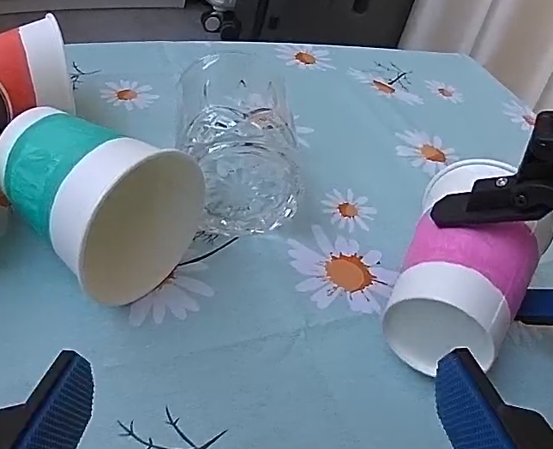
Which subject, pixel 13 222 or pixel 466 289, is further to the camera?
pixel 13 222

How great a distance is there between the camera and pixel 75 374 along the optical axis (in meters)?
0.104

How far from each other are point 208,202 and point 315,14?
1015 mm

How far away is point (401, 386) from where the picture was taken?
0.777 feet

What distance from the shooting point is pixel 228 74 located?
0.277m

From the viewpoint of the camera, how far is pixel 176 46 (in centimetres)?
43.1

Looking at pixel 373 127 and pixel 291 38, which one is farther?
pixel 291 38

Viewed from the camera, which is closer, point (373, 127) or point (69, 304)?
point (69, 304)

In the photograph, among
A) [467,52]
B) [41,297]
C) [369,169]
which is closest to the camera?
[41,297]

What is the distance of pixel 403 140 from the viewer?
40.1 cm

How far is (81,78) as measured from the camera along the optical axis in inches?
14.40

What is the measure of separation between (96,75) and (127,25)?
1148mm

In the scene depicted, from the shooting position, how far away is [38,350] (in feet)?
0.676

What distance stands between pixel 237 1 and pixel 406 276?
125.4 centimetres

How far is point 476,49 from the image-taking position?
1.097 meters

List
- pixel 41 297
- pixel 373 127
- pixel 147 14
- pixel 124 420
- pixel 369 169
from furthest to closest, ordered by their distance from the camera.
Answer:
1. pixel 147 14
2. pixel 373 127
3. pixel 369 169
4. pixel 41 297
5. pixel 124 420

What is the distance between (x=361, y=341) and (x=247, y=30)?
118.9 cm

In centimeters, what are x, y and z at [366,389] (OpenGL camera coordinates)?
(4.1, -7.5, -23.2)

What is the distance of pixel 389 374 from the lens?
9.48 inches

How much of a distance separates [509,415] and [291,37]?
1.198 meters

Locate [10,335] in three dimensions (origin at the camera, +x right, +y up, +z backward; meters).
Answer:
(-0.116, -0.049, -0.207)

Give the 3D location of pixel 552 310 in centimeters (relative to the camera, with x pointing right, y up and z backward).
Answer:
(13.7, -4.3, -23.6)

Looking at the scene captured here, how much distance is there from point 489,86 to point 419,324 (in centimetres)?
40.5
